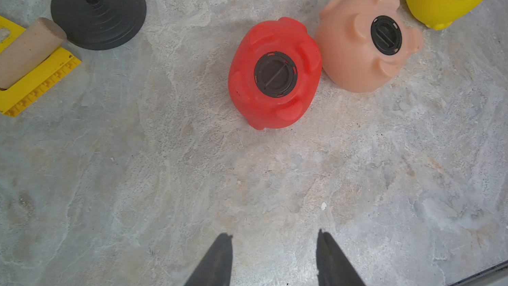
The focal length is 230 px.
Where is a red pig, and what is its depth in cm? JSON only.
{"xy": [277, 116], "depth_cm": 23.8}
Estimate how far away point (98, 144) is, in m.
0.274
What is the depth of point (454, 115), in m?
0.348
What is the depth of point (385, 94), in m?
0.340
